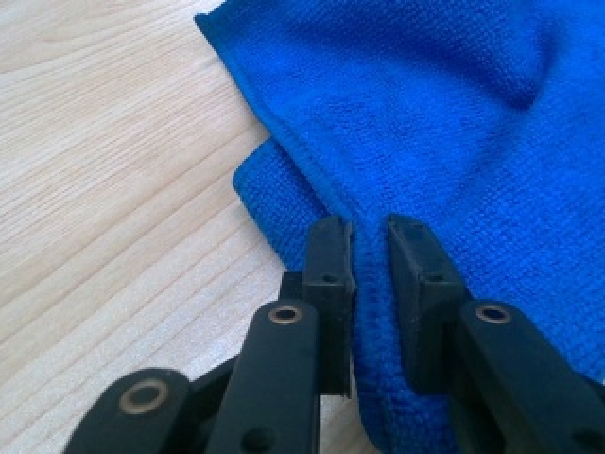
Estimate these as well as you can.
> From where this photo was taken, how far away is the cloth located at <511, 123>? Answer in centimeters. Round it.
13 cm
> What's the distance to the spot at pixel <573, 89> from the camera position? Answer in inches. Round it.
5 in
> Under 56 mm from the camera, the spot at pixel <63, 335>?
no
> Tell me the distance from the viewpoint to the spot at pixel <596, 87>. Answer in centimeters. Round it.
13 cm
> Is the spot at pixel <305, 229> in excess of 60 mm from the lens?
yes
